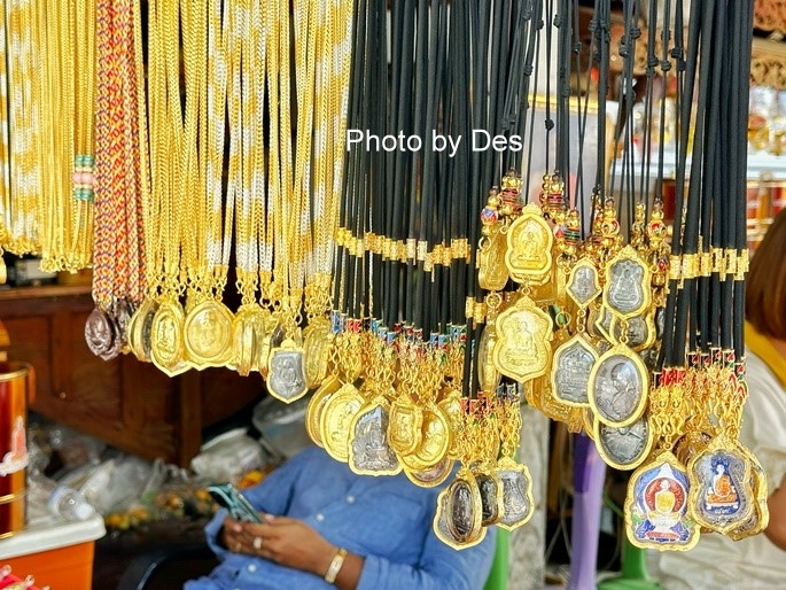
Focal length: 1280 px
the smartphone range from camera: 235 cm
the spot at pixel column 716, row 460 range from camera: 138 cm
the seated person seen at column 334, row 525 range from camera: 237 cm
the spot at pixel column 61, row 333 range from camera: 280 cm
